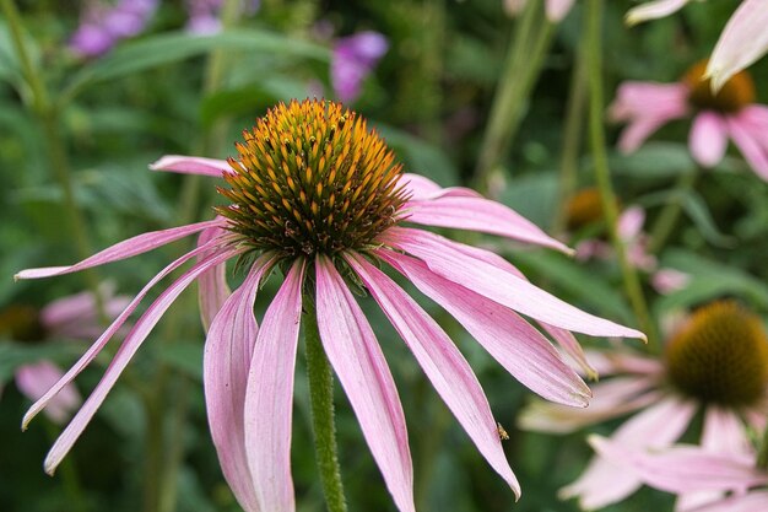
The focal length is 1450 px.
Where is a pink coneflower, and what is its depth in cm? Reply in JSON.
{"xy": [670, 397], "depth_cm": 38.8}
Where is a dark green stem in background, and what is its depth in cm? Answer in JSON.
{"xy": [671, 211], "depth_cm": 47.2}
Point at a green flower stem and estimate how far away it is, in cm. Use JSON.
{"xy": [573, 138], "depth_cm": 43.5}
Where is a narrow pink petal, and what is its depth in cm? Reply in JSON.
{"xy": [499, 284], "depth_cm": 25.6}
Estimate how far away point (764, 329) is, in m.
0.41
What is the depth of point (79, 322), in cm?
44.0
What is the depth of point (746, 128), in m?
0.44
